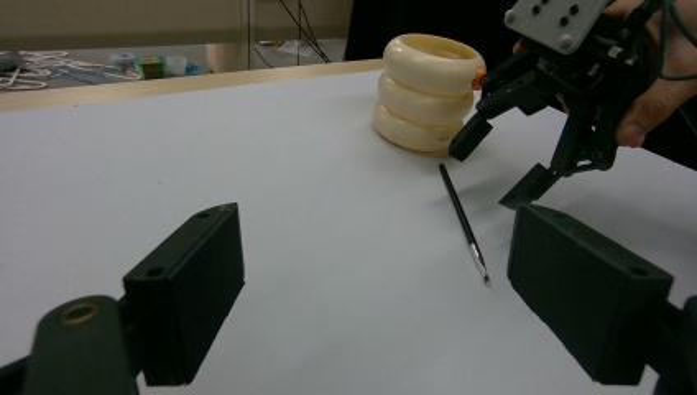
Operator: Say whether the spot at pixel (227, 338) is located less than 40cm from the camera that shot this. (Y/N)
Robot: Y
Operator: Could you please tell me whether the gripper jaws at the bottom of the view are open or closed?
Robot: The jaws are open, with a clear gap between them.
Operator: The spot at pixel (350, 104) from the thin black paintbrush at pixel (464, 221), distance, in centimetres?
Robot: Approx. 23.4cm
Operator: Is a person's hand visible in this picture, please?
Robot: Yes, at the upper right.
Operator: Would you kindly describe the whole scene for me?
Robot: A white tabletop holds a cream-coloured ringed container and a thin black brush lying flat. Dark gripper jaws reach in from the bottom of the view, and a hand is by another black gripper at the upper right. Beyond the table, some pale cables and small items can be seen in the background.
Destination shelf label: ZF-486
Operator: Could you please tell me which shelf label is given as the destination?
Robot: The shelf label is ZF-486.
